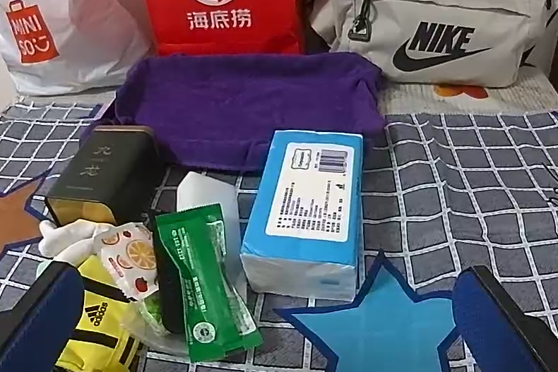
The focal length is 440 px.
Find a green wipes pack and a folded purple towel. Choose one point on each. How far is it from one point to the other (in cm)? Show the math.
Green wipes pack: pixel (205, 276), depth ≈ 32.1 cm
Folded purple towel: pixel (253, 103), depth ≈ 58.5 cm
Gap in the image plane ≈ 15.8 cm
Depth gap = 58.5 - 32.1 = 26.4 cm
Straight-line distance = sqrt(gap in the image plane^2 + depth gap^2) = sqrt(15.8^2 + 26.4^2) = 30.8 cm
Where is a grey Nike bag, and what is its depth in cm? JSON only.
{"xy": [437, 22], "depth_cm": 55.0}
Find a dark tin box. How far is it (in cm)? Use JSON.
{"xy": [105, 181], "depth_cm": 39.2}
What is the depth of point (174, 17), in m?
0.627
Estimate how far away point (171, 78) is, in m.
0.639
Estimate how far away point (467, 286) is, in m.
0.098
